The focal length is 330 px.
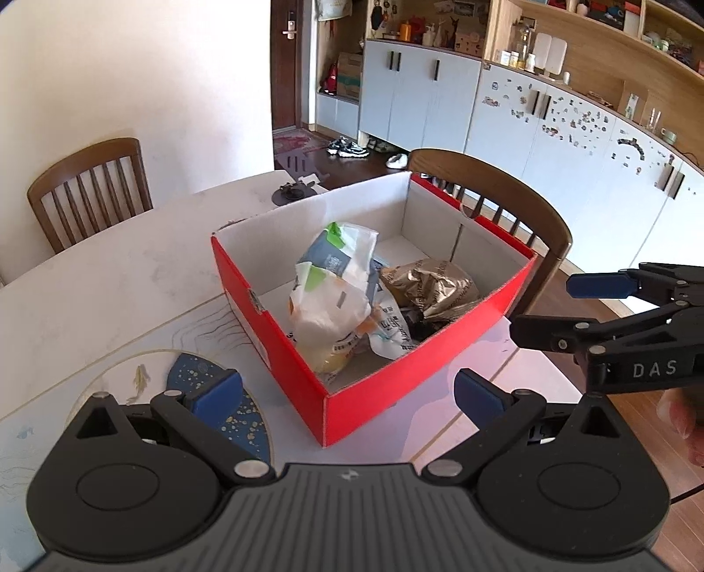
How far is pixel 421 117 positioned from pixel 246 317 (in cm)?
217.3

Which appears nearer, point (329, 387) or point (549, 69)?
point (329, 387)

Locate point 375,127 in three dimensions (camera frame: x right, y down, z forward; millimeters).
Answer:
(218, -1313, 2376)

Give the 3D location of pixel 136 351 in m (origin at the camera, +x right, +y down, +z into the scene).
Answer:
(-0.249, 0.069, 0.324)

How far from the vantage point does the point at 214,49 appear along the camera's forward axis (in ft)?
2.833

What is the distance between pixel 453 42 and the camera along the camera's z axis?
1705 mm

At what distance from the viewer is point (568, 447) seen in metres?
0.057

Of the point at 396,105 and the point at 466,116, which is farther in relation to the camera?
the point at 396,105

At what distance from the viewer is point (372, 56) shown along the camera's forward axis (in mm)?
1996

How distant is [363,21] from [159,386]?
9.589 feet

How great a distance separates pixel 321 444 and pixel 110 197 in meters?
1.158

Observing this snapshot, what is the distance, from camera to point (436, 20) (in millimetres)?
1732

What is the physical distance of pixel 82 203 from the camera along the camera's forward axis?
855mm

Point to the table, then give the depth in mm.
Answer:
(110, 282), 397 mm

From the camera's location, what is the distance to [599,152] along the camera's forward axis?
1193 millimetres

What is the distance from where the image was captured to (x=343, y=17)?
7.017 feet

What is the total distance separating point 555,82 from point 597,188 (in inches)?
24.34

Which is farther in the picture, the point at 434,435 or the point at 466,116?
the point at 466,116
